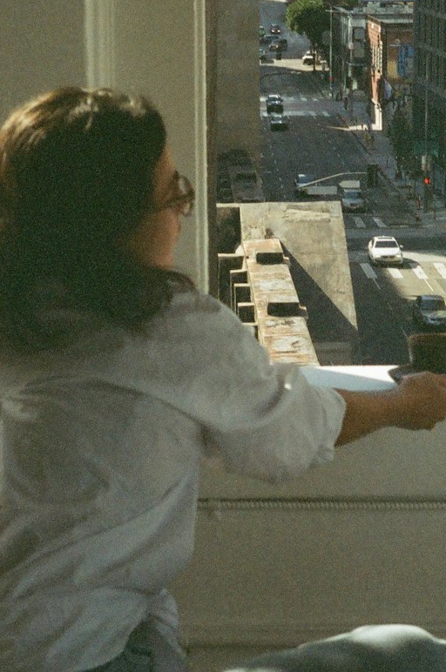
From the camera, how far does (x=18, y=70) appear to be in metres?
2.45

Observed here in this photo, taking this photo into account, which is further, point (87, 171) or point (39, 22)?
point (39, 22)

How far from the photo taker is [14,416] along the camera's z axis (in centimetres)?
169

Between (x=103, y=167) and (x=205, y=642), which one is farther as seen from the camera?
(x=205, y=642)

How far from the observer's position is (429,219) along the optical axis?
8.44 ft

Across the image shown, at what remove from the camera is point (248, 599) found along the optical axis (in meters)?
2.60

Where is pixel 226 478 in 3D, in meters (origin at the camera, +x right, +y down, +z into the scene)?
(0.01, 0.25, 2.56)

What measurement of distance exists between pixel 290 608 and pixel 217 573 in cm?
14

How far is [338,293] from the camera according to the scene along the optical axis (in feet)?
8.91

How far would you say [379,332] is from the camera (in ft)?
8.93

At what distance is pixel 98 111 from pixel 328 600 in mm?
1180

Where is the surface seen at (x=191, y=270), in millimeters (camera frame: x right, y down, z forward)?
(-57, -118, 2647)

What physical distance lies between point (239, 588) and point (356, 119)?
0.85m

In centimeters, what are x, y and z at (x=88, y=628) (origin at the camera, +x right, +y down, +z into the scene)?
(-15, 33, 169)

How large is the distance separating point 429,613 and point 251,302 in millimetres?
662

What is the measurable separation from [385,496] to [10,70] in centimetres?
96

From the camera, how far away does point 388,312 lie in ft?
8.73

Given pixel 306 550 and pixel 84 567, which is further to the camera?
pixel 306 550

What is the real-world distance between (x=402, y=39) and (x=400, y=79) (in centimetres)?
7

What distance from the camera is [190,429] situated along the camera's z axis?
176 cm

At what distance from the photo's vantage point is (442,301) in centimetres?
261
